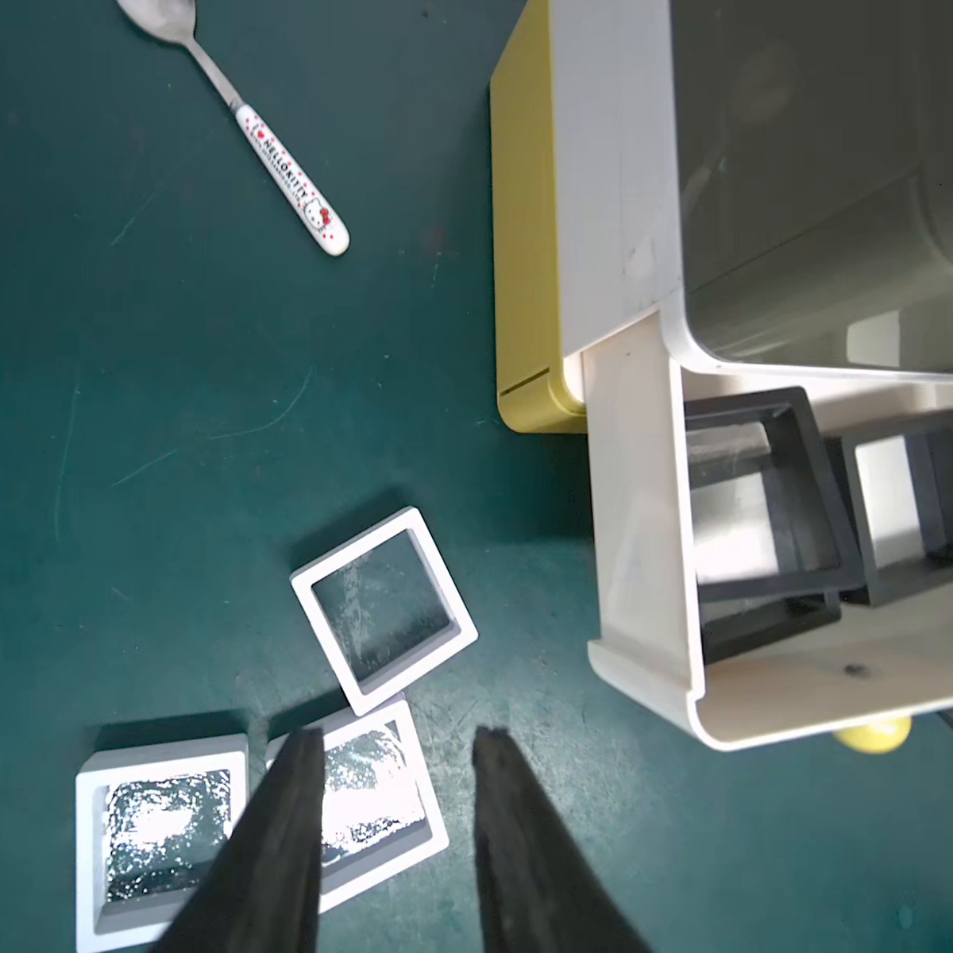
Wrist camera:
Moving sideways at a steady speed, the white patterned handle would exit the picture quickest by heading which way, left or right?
left
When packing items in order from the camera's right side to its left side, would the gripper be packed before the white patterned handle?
yes
